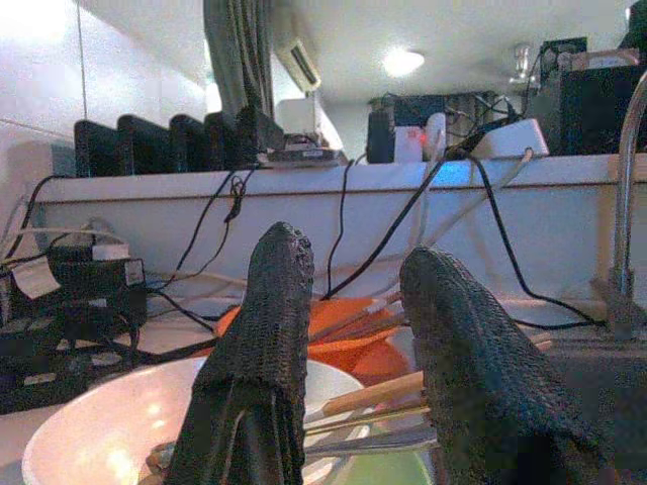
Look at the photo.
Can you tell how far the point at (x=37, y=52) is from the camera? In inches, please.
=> 26.4 in
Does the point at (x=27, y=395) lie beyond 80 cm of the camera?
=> nope
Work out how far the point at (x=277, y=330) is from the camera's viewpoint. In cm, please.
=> 6.6 cm
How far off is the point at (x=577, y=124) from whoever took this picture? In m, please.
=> 0.594 m
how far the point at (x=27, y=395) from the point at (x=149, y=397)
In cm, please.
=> 19.2 cm
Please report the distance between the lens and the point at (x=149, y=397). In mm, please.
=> 241 mm
